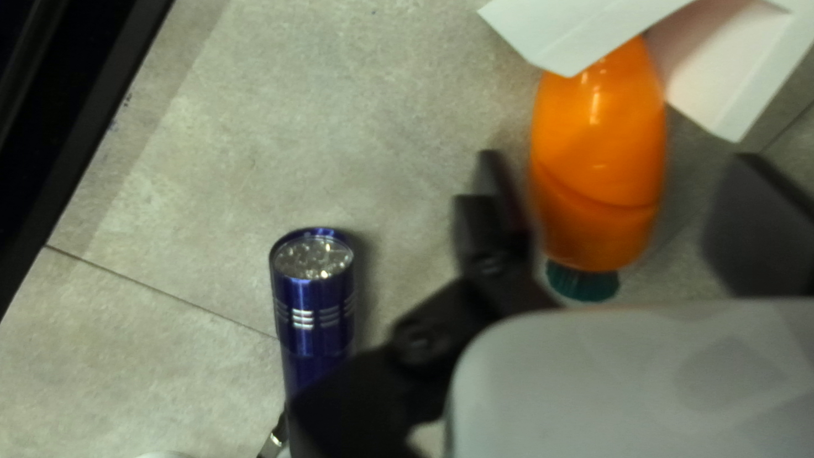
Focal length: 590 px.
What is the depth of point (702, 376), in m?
0.071
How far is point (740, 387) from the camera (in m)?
0.070
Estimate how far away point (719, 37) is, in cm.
13.4
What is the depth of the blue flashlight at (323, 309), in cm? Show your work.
True size: about 2.4 cm
Edges: (274, 315), (358, 306)
Size in the image = sqrt((358 - 274)^2 + (315 - 306)^2) = 84 px
Depth = focal length * true size / size in the image = 590 * 2.4 / 84 = 16.9 cm
